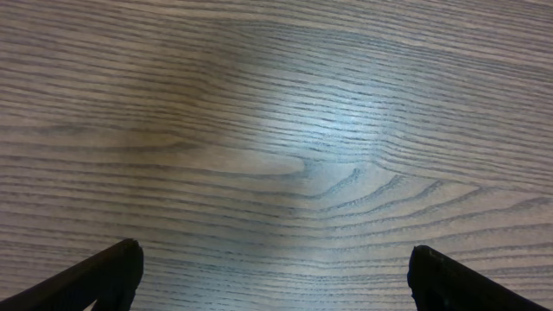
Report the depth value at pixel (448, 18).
19.0 cm
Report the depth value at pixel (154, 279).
19.3 cm
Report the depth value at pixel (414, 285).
9.3 cm
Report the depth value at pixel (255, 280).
19.8 cm
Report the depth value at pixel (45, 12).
17.3 cm
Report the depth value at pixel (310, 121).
19.0 cm
